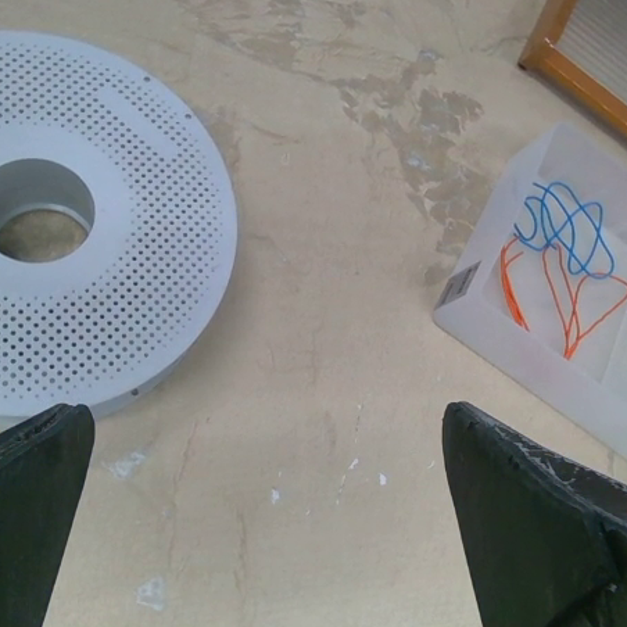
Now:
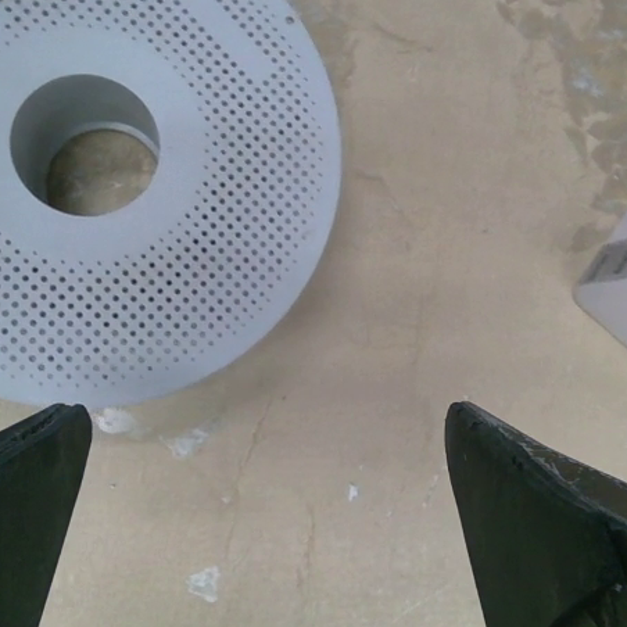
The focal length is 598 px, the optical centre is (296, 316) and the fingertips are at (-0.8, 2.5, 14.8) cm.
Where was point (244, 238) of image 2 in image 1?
[166, 273]
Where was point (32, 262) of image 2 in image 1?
out of view
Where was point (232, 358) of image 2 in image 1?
[164, 365]
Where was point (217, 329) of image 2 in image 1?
[150, 344]
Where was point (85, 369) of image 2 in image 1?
[43, 382]
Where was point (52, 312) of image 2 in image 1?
[12, 338]
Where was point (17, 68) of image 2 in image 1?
out of view
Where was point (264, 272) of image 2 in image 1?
[184, 298]
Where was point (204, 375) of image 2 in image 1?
[142, 384]
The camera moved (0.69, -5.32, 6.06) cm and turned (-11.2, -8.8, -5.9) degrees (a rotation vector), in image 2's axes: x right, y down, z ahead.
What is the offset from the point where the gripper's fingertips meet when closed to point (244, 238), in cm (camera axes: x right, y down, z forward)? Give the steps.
Same point in image 1: (166, 273)
Lens distortion: small
Without the rotation = (166, 273) rotated by (11.2, 8.8, 5.9) degrees = (268, 146)
Parallax in y = 146 - 238 = -92 px
Pixels from centre = 146 - 316 = -170 px
Depth = (focal length * move down - pixels from centre * move ahead) / parallax = (598 * (-5.32) - (-170) * 6.06) / (-92) = (-3181.36 - (-1030.2)) / (-92) = -2151.16 / (-92) = 23.4 cm
Right of the camera = (x - centre x) * depth / focal length = (244 - 296) * 23.4 / 598 = -2.0 cm
Down from the camera = (y - centre y) * depth / focal length = (238 - 316) * 23.4 / 598 = -3.1 cm
From the fingertips = (right, down, depth) - fingertips = (-2.0, -3.1, 23.4) - (-0.8, 2.5, 14.8) = (-1.2, -5.6, 8.6) cm
Between the fingers? no
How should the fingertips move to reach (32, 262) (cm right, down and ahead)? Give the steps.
Same point in image 1: out of view, so can't triangulate
Depth ≈ 21.7 cm
Right of the camera = (x - centre x) * depth / focal length = (32 - 296) * 21.7 / 598 = -9.6 cm
Down from the camera = (y - centre y) * depth / focal length = (262 - 316) * 21.7 / 598 = -2.0 cm
From the fingertips = (right, down, depth) - fingertips = (-9.6, -2.0, 21.7) - (-0.8, 2.5, 14.8) = (-8.8, -4.5, 6.9) cm
Between the fingers? no
